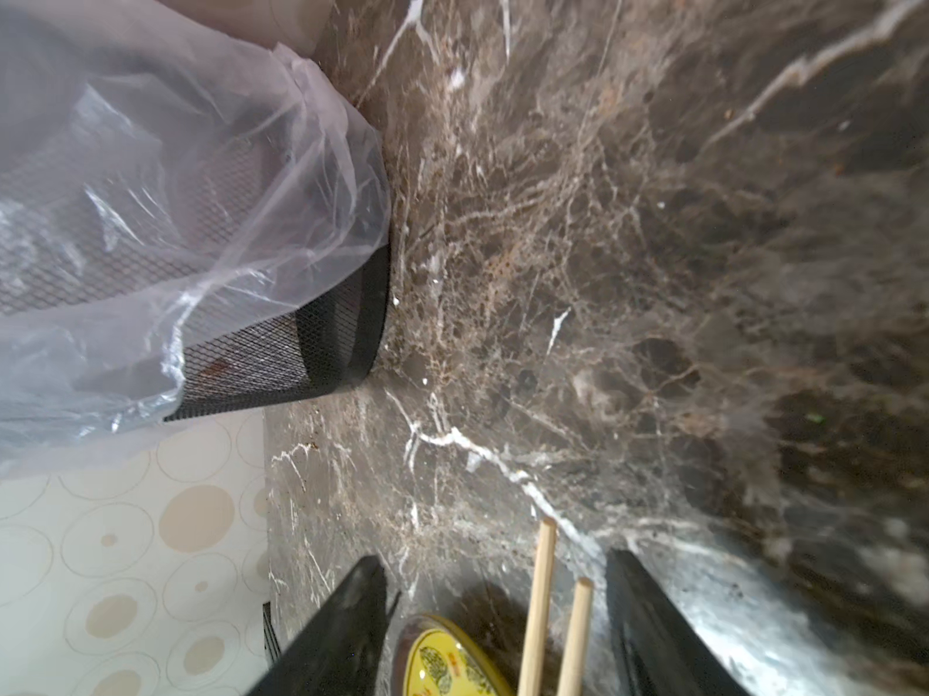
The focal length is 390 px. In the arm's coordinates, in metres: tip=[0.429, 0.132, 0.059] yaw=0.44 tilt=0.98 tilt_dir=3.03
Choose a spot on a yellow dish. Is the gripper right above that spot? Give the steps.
Yellow dish: pixel (446, 671)
Going straight down, the gripper lands at: (614, 523)
Gap right in the image ≈ -0.086 m
Gap up in the image ≈ -0.094 m
Image right, in the arm's axes = (cos(yaw), sin(yaw)) = (cos(0.44), sin(0.44)) = (0.905, 0.426)
Image up, in the arm's axes = (-sin(yaw), cos(yaw)) = (-0.426, 0.905)
Move = gap right × image right + gap up × image up = -0.086 × (0.905, 0.426) + (-0.094) × (-0.426, 0.905) = (-0.038, -0.122) m
Goal = tip + move = (0.429, 0.132) + (-0.038, -0.122) = (0.391, 0.010) m
Length of the move = √((-0.038)² + (-0.122)²) = 0.128 m
Lined up (within 0.02 m)? 0.128 ≥ 0.02, so no
